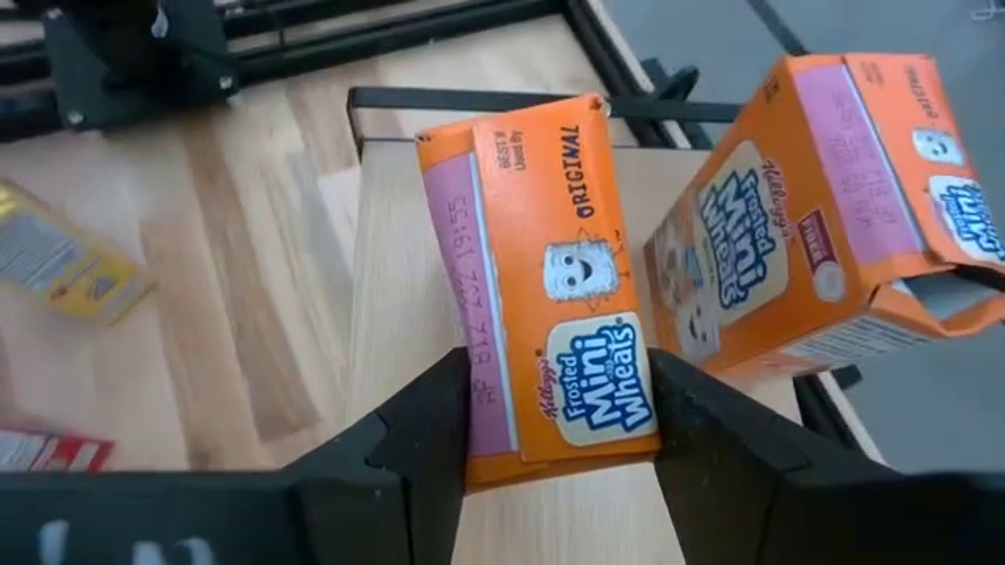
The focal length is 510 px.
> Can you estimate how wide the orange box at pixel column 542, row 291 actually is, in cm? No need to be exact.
3 cm.
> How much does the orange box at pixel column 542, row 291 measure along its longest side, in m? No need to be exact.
0.06 m.
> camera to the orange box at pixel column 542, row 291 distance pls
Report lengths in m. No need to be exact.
0.09 m.
